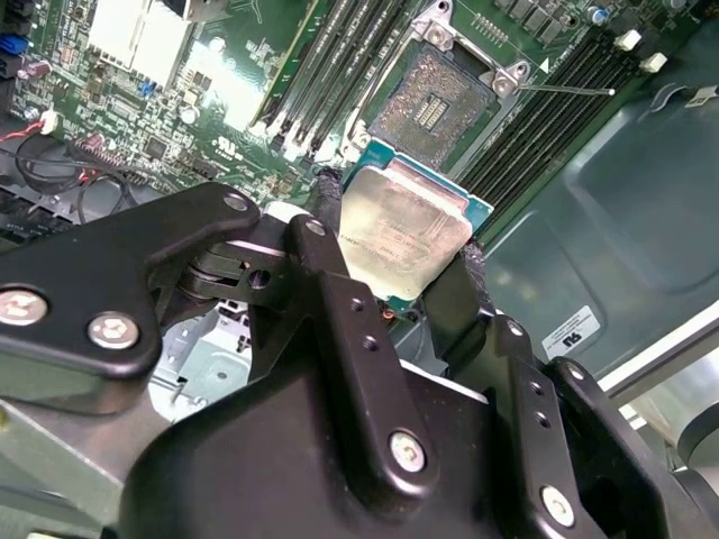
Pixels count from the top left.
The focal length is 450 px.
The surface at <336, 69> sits 0.25 meters from the camera.
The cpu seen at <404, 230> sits 0.14 meters from the camera.
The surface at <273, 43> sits 0.24 meters from the camera.
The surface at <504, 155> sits 0.27 meters from the camera.
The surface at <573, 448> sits 0.10 meters from the camera.
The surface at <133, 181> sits 0.30 meters from the camera.
